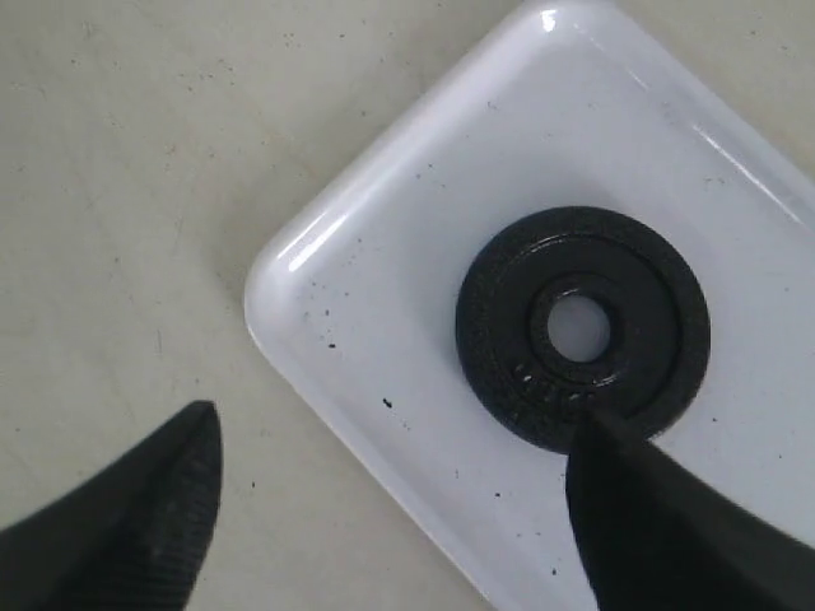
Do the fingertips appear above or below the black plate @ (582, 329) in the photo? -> Below.
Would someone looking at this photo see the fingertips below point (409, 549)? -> No.
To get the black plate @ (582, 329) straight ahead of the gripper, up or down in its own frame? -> Down.
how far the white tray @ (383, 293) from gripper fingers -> 0.130 m.
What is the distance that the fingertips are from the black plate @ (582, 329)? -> 0.140 m.
